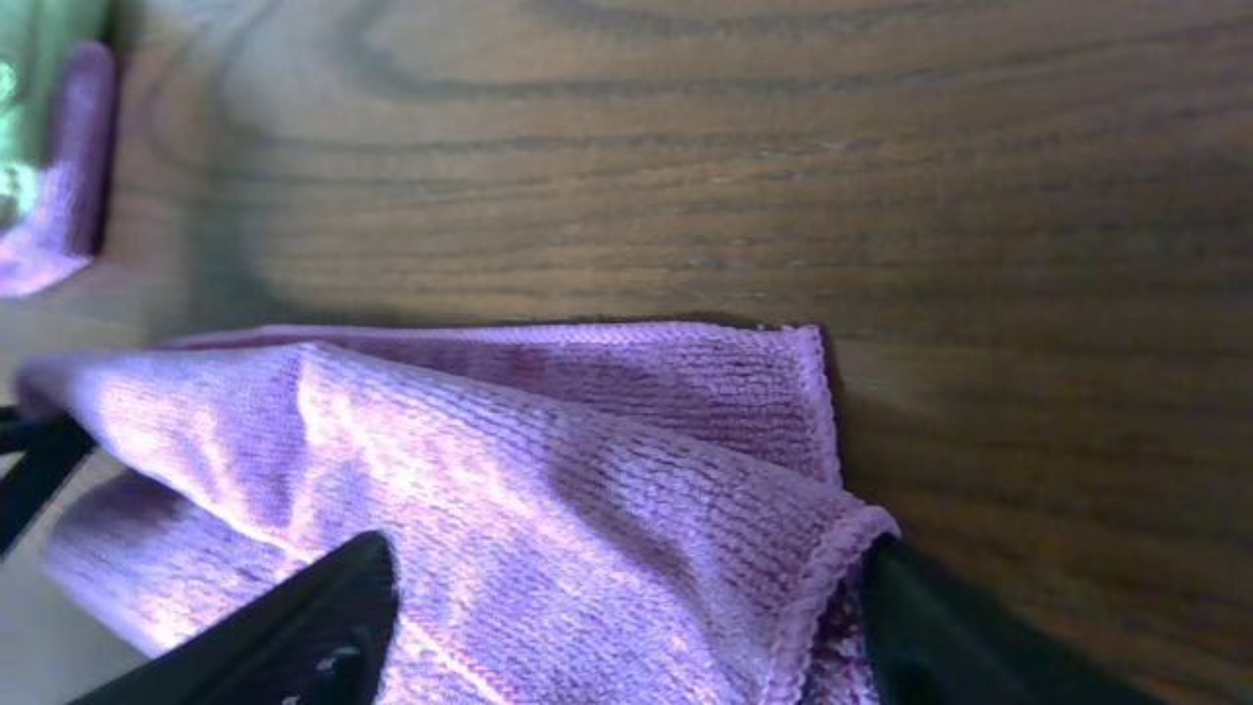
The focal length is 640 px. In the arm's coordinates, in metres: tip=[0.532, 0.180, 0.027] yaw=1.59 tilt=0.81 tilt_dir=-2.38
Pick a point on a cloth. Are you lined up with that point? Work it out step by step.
Cloth: pixel (590, 469)
Spot straight below the gripper: (661, 569)
Error right in the picture ≈ -0.015 m
Error up in the picture ≈ 0.016 m
Picture right, in the arm's axes = (cos(yaw), sin(yaw)) = (cos(1.59), sin(1.59)) = (-0.019, 1.000)
Picture up, in the arm's axes = (-sin(yaw), cos(yaw)) = (-1.000, -0.019)
Move = error right * picture right + error up * picture up = -0.015 * (-0.019, 1.000) + 0.016 * (-1.000, -0.019) = (-0.016, -0.015) m
Target = tip + move = (0.532, 0.180) + (-0.016, -0.015) = (0.516, 0.165) m
Length of the move = sqrt((-0.016)^2 + (-0.015)^2) = 0.022 m
Lined up (within 0.02 m)? 0.022 >= 0.02, so no
